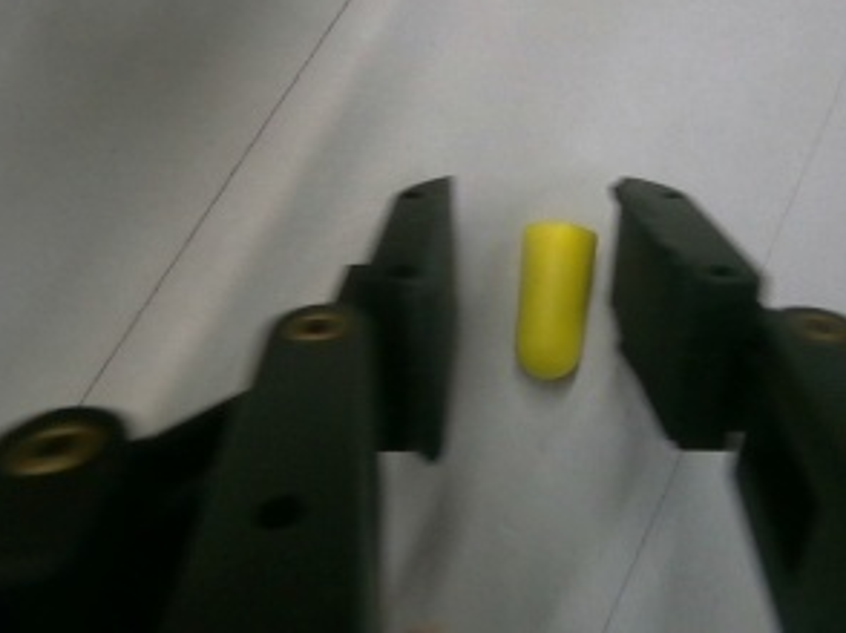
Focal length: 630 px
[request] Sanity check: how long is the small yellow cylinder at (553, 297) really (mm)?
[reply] About 25 mm.
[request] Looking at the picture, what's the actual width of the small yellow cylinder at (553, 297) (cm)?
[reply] About 1.1 cm.
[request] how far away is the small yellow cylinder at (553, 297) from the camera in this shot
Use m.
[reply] About 0.096 m.
